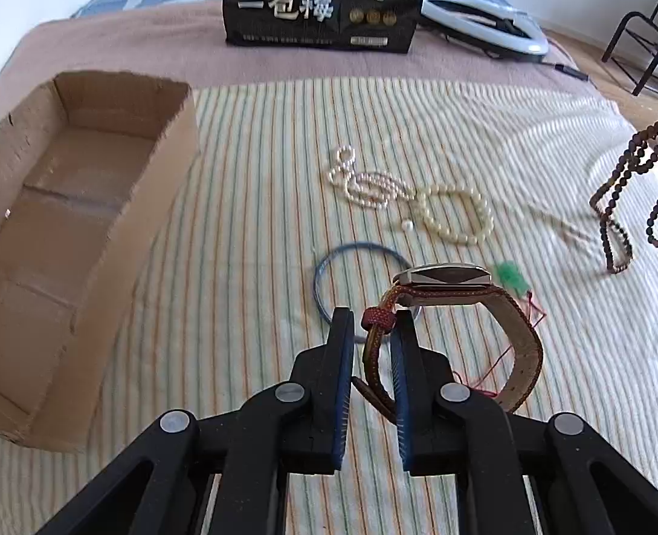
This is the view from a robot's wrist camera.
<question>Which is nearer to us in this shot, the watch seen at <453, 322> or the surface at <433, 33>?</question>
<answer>The watch seen at <453, 322></answer>
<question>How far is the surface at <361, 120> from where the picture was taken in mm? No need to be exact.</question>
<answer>322 millimetres</answer>
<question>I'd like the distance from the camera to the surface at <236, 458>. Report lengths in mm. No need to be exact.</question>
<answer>65 millimetres</answer>
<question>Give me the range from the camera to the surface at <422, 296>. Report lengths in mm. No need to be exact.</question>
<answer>111 millimetres</answer>
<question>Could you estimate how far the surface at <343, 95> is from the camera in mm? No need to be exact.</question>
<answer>339 millimetres</answer>
